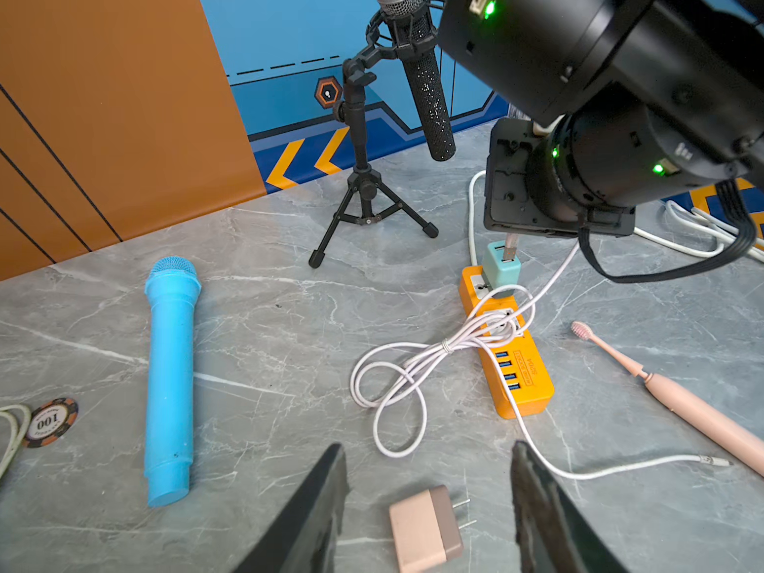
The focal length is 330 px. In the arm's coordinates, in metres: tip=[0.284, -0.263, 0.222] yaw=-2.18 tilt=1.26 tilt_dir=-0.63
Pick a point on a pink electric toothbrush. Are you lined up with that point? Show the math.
Pink electric toothbrush: at (757, 454)
Going straight down, the gripper lands at: (412, 556)
Gap right in the picture ≈ 0.293 m
Gap up in the picture ≈ 0.064 m
Picture right, in the arm's axes = (cos(yaw), sin(yaw)) = (cos(-2.18), sin(-2.18)) = (-0.572, -0.820)
Picture up, in the arm's axes = (-sin(yaw), cos(yaw)) = (0.820, -0.572)
Move = gap right × picture right + gap up × picture up = 0.293 × (-0.572, -0.820) + 0.064 × (0.820, -0.572) = (-0.115, -0.277) m
Target = tip + move = (0.284, -0.263) + (-0.115, -0.277) = (0.169, -0.540) m
Distance to move = √((-0.115)² + (-0.277)²) = 0.300 m
Lined up (within 0.02 m)? 0.300 ≥ 0.02, so no
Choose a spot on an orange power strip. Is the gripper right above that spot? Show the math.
Orange power strip: at (520, 362)
Going straight down, the gripper lands at: (412, 556)
Gap right in the picture ≈ 0.099 m
Gap up in the picture ≈ 0.135 m
Picture right, in the arm's axes = (cos(yaw), sin(yaw)) = (cos(-2.18), sin(-2.18)) = (-0.572, -0.820)
Picture up, in the arm's axes = (-sin(yaw), cos(yaw)) = (0.820, -0.572)
Move = gap right × picture right + gap up × picture up = 0.099 × (-0.572, -0.820) + 0.135 × (0.820, -0.572) = (0.054, -0.158) m
Target = tip + move = (0.284, -0.263) + (0.054, -0.158) = (0.338, -0.421) m
Distance to move = √(0.054² + (-0.158)²) = 0.167 m
Lined up (within 0.02 m)? 0.167 ≥ 0.02, so no
